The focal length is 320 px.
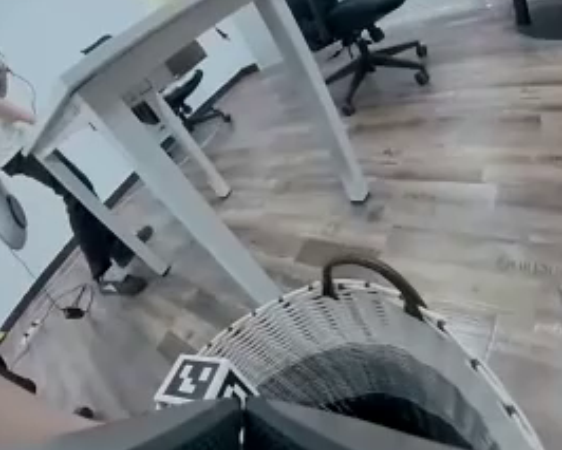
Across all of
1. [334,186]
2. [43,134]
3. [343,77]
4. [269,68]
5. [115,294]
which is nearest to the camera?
[43,134]

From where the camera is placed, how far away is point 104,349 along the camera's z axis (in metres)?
1.188

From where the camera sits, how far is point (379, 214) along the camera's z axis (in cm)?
100.7

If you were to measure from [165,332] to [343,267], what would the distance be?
2.234ft

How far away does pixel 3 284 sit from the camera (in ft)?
6.432

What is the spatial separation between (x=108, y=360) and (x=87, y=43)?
8.504ft

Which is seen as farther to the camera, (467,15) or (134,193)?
(134,193)

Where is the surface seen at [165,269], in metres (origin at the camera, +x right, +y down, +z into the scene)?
(-0.515, 0.197, 1.362)

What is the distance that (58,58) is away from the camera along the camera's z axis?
6.951 feet

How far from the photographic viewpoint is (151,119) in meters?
2.376

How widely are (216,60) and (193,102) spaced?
559 millimetres

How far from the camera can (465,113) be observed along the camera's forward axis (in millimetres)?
1150

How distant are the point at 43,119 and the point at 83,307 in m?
1.416

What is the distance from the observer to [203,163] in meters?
1.459

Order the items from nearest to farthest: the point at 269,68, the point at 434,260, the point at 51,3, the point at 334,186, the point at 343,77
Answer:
the point at 434,260 < the point at 334,186 < the point at 343,77 < the point at 51,3 < the point at 269,68

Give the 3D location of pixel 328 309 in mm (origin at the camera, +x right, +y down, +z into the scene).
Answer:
(63, 109, 405)

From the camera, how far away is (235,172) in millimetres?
1756

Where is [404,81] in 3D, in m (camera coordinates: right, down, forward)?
(0.647, -0.748, 1.569)

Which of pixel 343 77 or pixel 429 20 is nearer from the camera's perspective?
pixel 343 77

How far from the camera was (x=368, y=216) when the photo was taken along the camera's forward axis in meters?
1.020

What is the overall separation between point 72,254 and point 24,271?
1.396ft

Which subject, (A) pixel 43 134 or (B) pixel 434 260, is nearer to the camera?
(A) pixel 43 134

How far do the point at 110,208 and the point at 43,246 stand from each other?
0.661 meters
